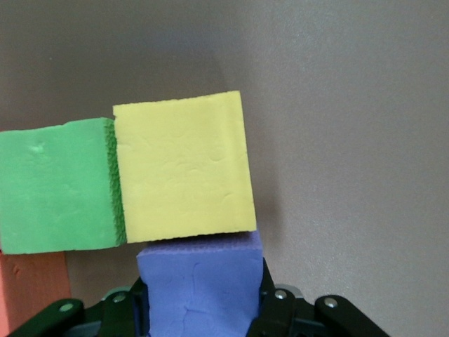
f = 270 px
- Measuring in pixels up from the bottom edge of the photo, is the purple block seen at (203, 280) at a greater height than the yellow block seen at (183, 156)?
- No
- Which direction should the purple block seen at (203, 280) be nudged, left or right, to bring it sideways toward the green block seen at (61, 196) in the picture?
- Left
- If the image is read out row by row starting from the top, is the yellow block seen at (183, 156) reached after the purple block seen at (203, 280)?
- No
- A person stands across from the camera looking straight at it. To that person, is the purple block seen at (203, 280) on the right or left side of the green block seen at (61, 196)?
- Left
